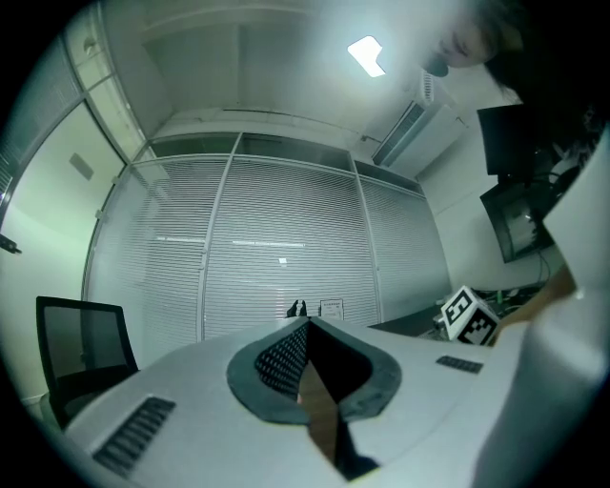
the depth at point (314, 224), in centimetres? Around 115.1 cm.
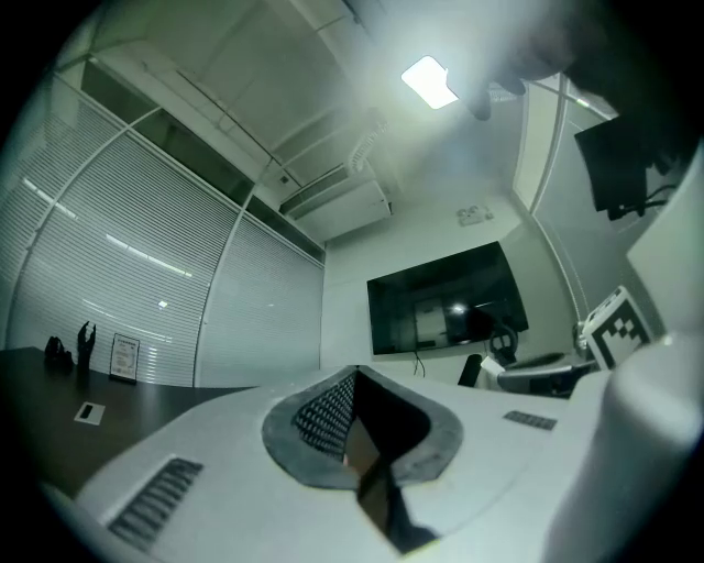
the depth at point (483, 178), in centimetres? Around 180.2 cm.
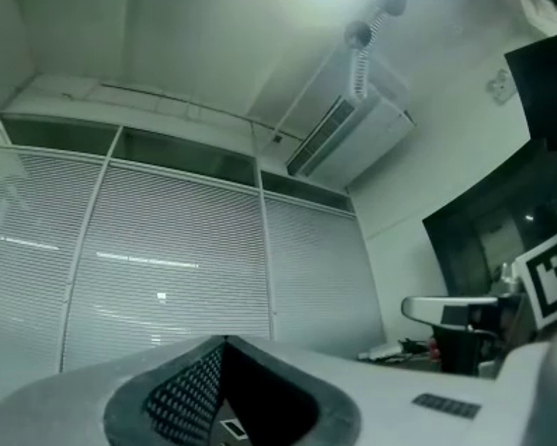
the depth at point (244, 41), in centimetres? Around 164.9 cm.
